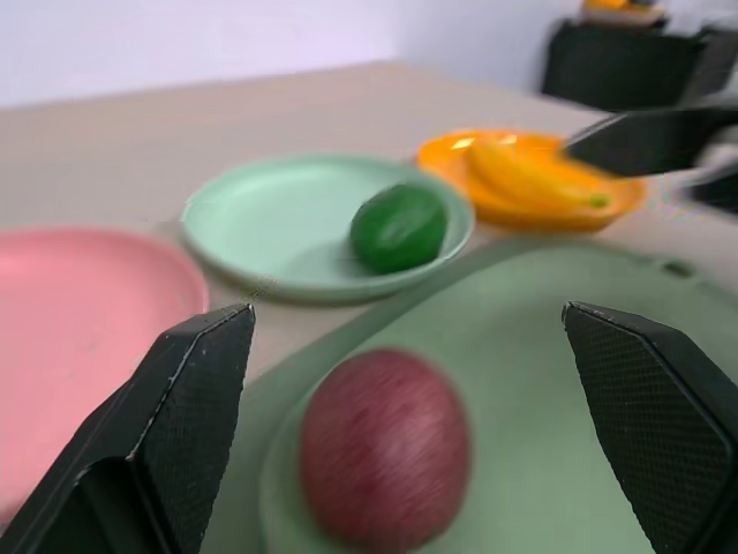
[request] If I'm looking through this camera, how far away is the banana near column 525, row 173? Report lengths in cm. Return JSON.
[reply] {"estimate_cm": 36.8}
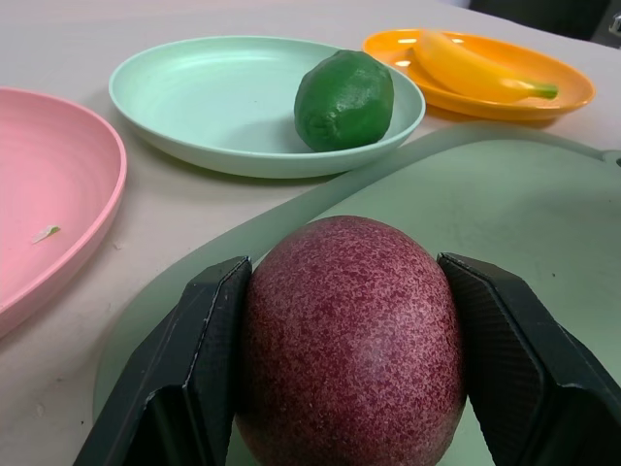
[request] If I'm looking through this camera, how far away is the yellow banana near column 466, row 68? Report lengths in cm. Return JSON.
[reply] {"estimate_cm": 30.3}
